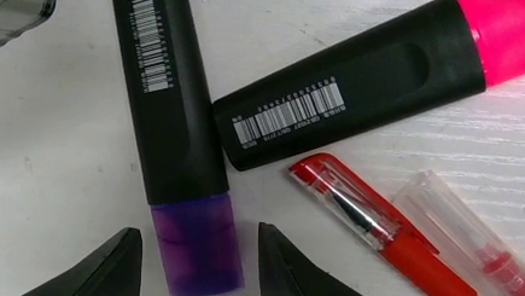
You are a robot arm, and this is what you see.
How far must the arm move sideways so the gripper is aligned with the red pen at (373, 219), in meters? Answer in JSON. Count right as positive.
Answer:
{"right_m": 0.052}
